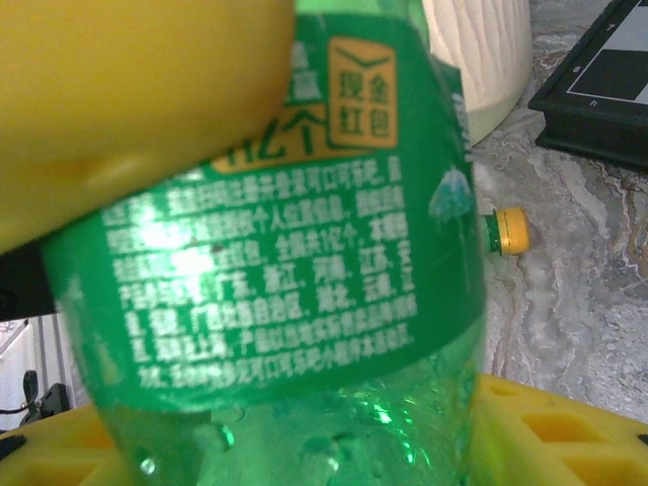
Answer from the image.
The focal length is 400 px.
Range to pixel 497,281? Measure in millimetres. 270 mm
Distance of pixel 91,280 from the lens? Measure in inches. 2 in
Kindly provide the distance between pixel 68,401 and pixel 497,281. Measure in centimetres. 49 cm
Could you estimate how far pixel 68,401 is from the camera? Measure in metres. 0.47 m
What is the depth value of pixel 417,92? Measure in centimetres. 6 cm
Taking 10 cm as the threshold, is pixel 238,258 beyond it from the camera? no
